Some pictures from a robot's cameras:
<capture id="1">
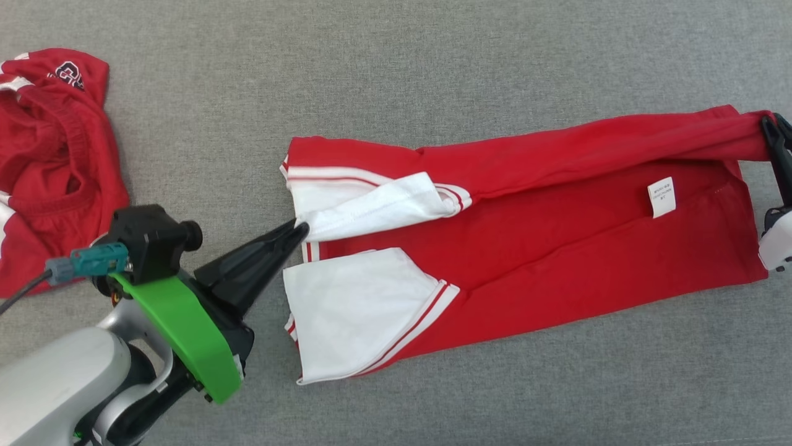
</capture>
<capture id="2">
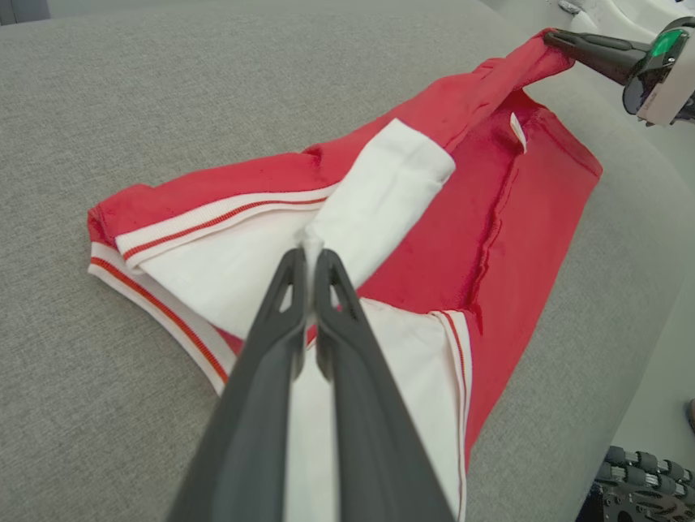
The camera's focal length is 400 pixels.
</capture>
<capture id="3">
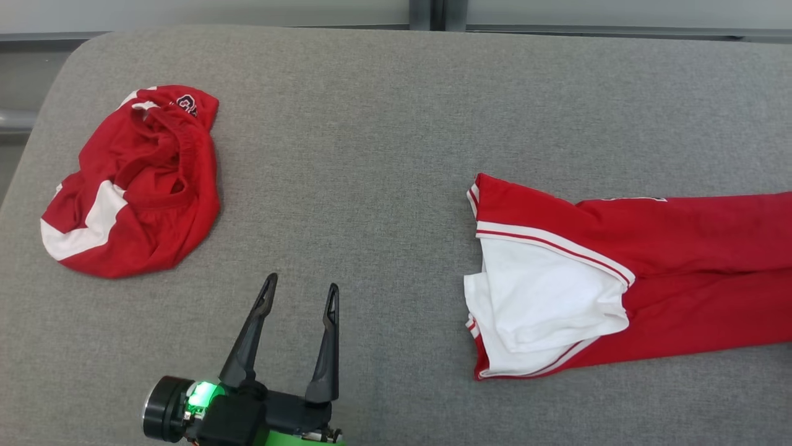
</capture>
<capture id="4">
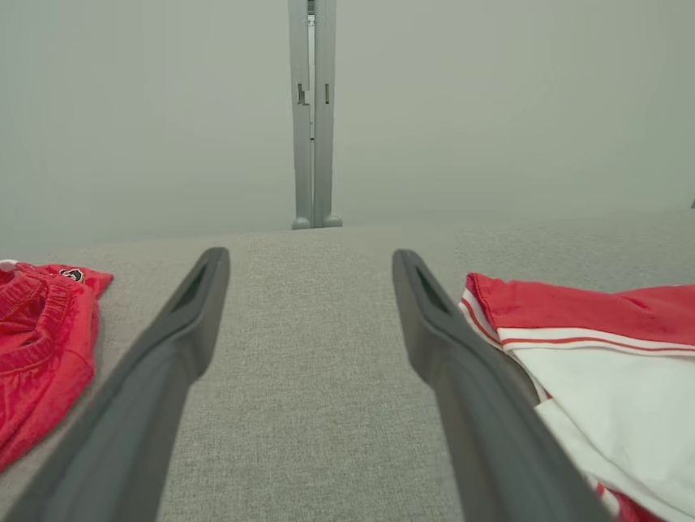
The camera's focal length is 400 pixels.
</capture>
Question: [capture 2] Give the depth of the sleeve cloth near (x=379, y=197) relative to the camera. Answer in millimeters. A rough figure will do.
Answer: 156

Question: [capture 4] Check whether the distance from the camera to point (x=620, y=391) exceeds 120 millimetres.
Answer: yes

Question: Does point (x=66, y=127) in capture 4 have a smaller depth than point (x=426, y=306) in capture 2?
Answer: no

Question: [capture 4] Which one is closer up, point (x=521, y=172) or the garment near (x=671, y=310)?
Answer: garment near (x=671, y=310)

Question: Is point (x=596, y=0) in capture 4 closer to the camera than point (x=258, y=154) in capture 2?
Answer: no

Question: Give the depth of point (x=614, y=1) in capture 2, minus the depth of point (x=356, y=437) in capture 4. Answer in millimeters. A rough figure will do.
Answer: 1422

